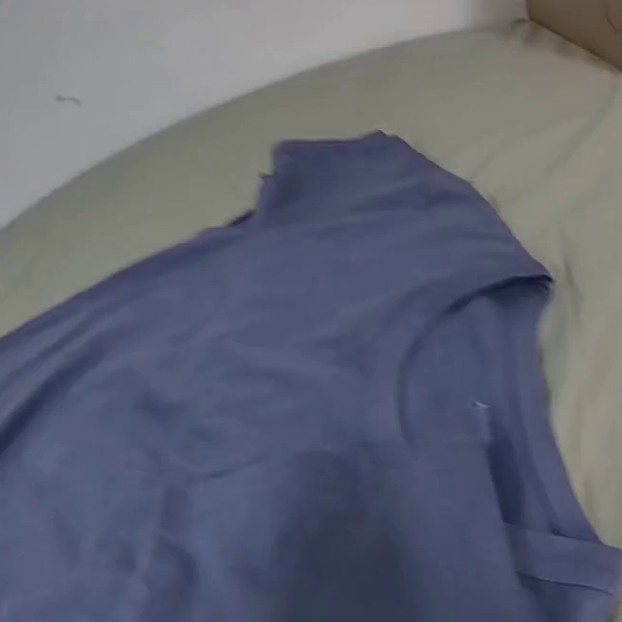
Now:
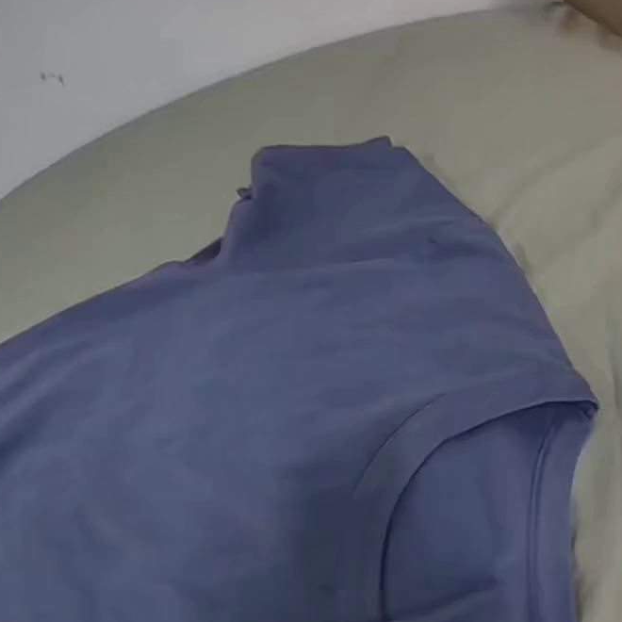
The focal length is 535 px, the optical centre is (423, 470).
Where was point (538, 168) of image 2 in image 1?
[505, 144]
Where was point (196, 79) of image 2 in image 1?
[201, 100]
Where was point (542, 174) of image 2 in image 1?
[508, 148]
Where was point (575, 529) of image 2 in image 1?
[541, 357]
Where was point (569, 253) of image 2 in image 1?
[530, 197]
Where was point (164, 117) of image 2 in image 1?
[175, 133]
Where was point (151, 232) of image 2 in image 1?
[182, 215]
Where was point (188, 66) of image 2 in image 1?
[194, 88]
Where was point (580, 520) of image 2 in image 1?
[544, 352]
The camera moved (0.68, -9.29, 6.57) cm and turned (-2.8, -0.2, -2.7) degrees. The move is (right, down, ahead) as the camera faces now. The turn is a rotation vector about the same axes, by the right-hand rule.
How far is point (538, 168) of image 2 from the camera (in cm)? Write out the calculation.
Same point in image 1: (505, 144)
Lens distortion: too large to triangulate
Estimated depth ≈ 34.4 cm
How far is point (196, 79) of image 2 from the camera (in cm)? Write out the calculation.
Same point in image 1: (201, 100)
Lens distortion: too large to triangulate
Estimated depth ≈ 73.5 cm
